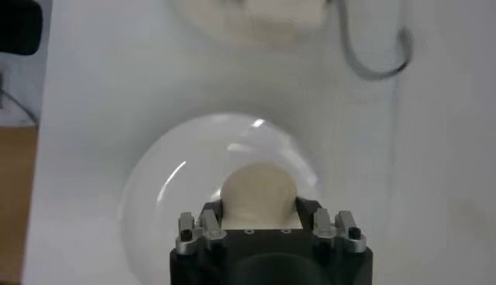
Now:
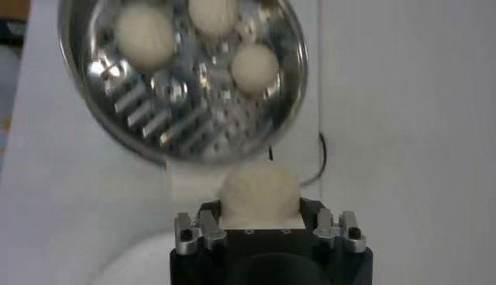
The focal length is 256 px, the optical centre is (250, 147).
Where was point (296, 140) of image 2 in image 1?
[372, 31]
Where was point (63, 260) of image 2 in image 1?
[113, 129]
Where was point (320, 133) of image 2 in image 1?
[402, 27]
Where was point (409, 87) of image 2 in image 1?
out of view
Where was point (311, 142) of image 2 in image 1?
[391, 39]
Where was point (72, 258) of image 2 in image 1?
[122, 128]
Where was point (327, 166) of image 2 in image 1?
[408, 66]
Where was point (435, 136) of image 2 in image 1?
out of view
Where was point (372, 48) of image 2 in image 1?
out of view
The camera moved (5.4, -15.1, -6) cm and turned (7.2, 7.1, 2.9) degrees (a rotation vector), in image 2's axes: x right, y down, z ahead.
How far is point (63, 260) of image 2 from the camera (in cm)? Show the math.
Same point in image 1: (113, 129)
Lens distortion: small
With the camera's turn undone = (113, 129) rotated by (-7.2, -7.1, -2.9) degrees = (69, 169)
Parallax in y = 169 - 260 = -91 px
Pixels from centre = 169 - 147 = 22 px
Depth = (focal length * move down - pixels from centre * move ahead) / parallax = (256 * (-15.1) - 22 * (-6)) / (-91) = (-3865.6 - (-132)) / (-91) = -3733.6 / (-91) = 41.0 cm
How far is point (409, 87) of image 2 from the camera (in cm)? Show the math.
Same point in image 1: out of view, so can't triangulate
Depth: about 41.7 cm
